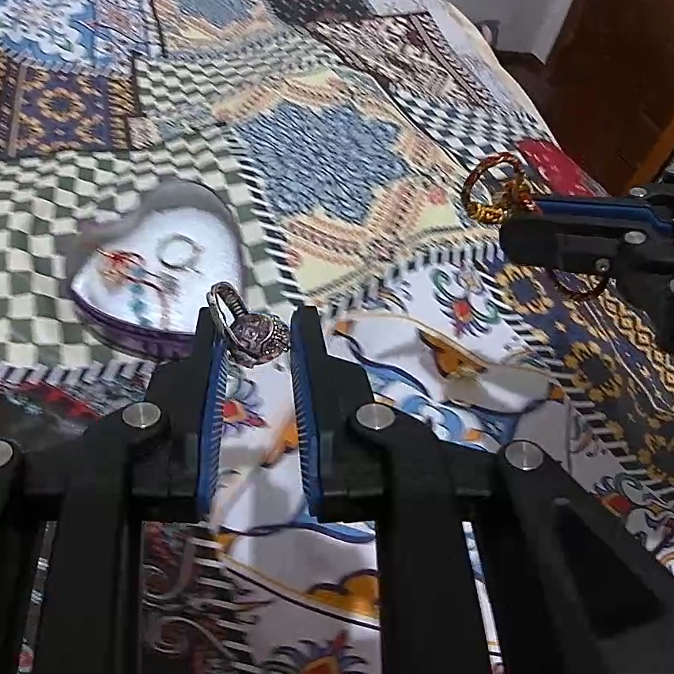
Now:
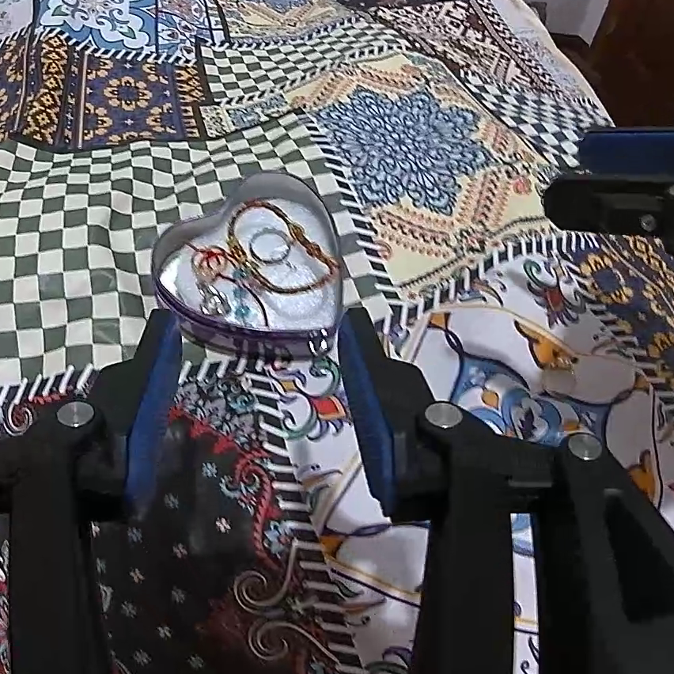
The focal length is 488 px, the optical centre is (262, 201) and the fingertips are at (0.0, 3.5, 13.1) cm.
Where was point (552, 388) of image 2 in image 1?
[456, 396]
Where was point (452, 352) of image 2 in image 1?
[354, 359]
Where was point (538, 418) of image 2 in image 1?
[438, 426]
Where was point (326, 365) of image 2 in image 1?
[229, 370]
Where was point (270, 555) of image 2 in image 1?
[168, 550]
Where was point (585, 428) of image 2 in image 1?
[491, 436]
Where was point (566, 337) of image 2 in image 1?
[474, 347]
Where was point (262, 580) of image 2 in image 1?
[160, 574]
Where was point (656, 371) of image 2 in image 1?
[573, 381]
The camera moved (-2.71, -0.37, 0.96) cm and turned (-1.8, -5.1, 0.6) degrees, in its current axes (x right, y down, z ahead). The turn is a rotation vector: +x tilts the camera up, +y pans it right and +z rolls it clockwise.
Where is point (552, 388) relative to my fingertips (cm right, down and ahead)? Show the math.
In image 1: (456, 396)
Lens distortion: too large to triangulate
Estimated depth ~ 19.0 cm
Right of the camera ~ 13.9 cm
Down from the camera ~ 8.9 cm
From the fingertips = (right, down, depth) - fingertips = (13.9, 8.9, 19.0) - (0.0, 3.5, 13.1) = (13.9, 5.4, 5.9) cm
Between the fingers? no
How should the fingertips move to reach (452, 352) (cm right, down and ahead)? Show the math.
In image 1: (354, 359)
Lens distortion: too large to triangulate
Estimated depth ~ 22.0 cm
Right of the camera ~ 9.4 cm
Down from the camera ~ 7.5 cm
From the fingertips = (right, down, depth) - fingertips = (9.4, 7.5, 22.0) - (0.0, 3.5, 13.1) = (9.4, 4.0, 8.9) cm
Between the fingers? no
